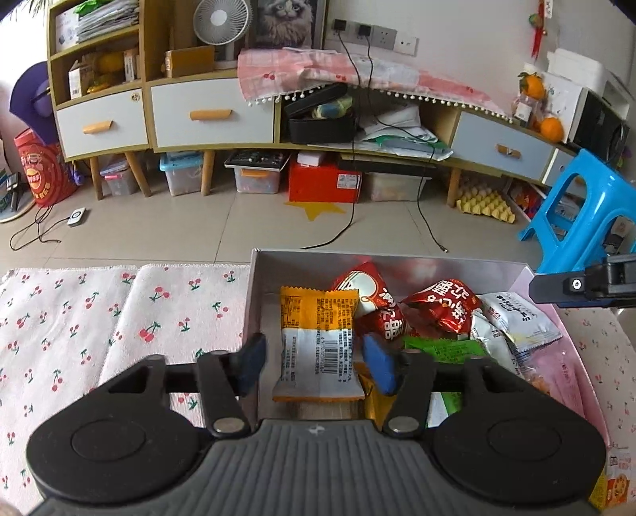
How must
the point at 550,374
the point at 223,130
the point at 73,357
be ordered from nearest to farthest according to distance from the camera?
the point at 550,374 < the point at 73,357 < the point at 223,130

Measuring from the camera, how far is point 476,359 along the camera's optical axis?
0.088 meters

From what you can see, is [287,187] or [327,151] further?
[287,187]

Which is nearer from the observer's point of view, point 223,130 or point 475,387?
point 475,387

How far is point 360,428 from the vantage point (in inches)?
2.32

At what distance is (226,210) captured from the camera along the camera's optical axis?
33.75 inches

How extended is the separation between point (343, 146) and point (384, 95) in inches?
8.86

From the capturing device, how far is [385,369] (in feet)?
0.329

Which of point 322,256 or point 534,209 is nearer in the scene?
point 322,256

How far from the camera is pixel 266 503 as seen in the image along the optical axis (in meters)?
0.038

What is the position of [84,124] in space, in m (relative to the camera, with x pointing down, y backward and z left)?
(-0.456, -0.626, 0.719)

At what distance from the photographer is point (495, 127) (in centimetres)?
73.9

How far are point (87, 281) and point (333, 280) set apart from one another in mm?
221

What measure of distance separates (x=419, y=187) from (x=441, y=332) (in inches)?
33.71

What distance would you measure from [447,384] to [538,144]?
1.132 meters

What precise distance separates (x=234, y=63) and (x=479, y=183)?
105.7cm

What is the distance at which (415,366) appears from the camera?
0.089m

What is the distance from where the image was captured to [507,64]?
77.5 cm

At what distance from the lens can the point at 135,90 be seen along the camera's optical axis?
23.62 inches

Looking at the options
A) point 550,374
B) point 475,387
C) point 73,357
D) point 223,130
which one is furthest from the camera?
point 223,130

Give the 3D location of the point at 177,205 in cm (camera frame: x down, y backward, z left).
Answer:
(-20.7, -86.0, 43.9)

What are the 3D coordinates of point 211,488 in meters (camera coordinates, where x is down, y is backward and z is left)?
(0.039, -0.040, 0.018)

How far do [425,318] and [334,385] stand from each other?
9.8 centimetres
